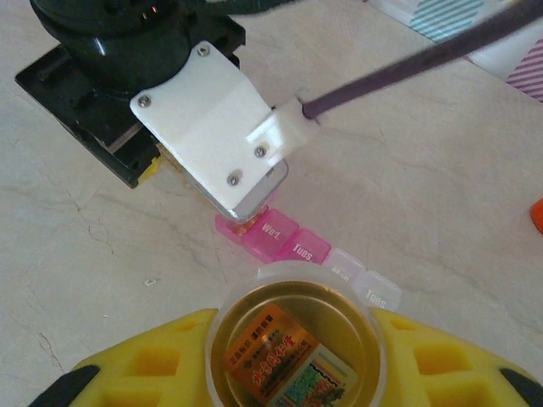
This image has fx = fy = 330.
Hey, is the pill box near column 284, row 238 within 6cm of your fingertips right now?
No.
Quick one: fingertip distance to the open jar near column 295, row 343? Measure in cm. Just the number.
2.6
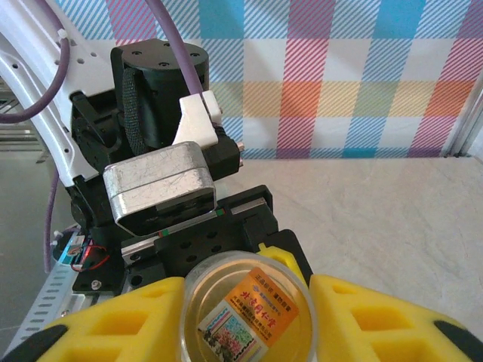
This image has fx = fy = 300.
Quick one: fingertip distance to the cap near column 245, row 305? Measure in cm. Just the number.
0.8
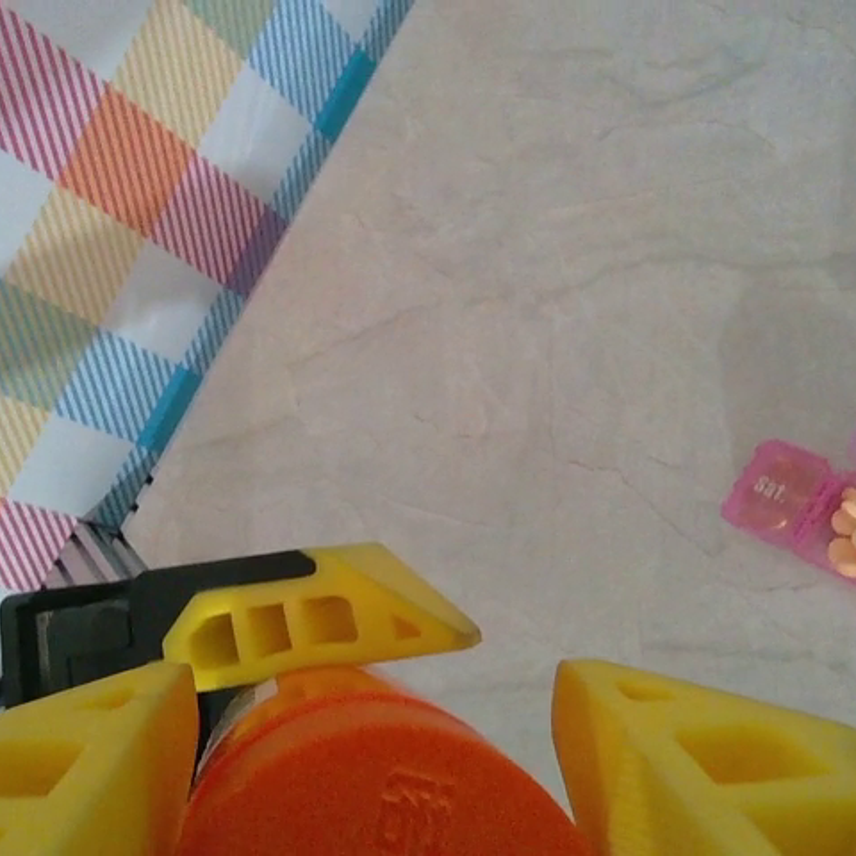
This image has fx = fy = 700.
Quick one: fingertip distance to the pink pill box near column 790, row 493? Measure in cm. Just the number.
25.2
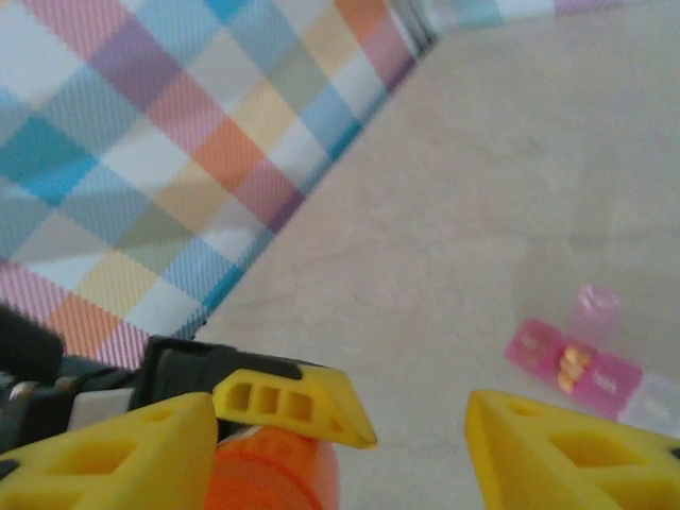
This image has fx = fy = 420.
Quick one: fingertip distance to the pink pill box near column 574, row 367? Measure in cm. Just the number.
27.2
